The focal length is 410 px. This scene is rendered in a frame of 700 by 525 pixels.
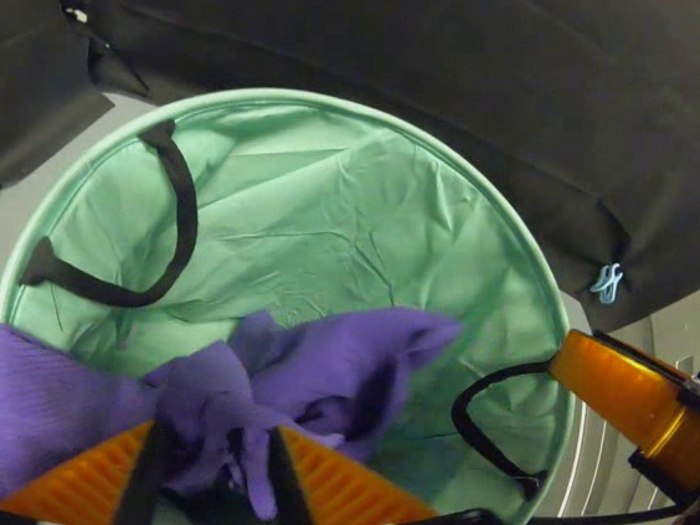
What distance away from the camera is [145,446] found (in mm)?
103

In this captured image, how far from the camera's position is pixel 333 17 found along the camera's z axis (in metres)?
0.49

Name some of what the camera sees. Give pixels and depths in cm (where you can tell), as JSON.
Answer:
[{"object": "purple knitted garment", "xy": [300, 372]}, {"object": "round green laundry hamper", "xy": [350, 200], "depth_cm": 26.1}]

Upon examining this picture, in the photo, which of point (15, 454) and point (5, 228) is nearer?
point (15, 454)

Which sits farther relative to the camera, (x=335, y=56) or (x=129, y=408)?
(x=335, y=56)

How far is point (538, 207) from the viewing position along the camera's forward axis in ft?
2.42

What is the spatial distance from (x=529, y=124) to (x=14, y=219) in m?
0.87

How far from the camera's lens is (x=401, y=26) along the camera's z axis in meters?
0.50

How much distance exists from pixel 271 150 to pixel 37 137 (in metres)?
0.55

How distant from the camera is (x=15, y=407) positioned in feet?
0.30

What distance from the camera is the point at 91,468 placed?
0.08 metres

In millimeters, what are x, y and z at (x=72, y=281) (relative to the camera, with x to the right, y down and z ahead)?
(-104, 8, 124)

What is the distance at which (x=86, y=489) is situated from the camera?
7.1 cm

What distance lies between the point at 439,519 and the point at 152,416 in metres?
0.11

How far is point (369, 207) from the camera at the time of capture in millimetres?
267

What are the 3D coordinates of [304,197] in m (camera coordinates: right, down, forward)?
(-0.028, -0.047, 0.251)

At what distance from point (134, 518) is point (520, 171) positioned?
2.561 ft

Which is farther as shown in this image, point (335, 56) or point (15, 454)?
point (335, 56)
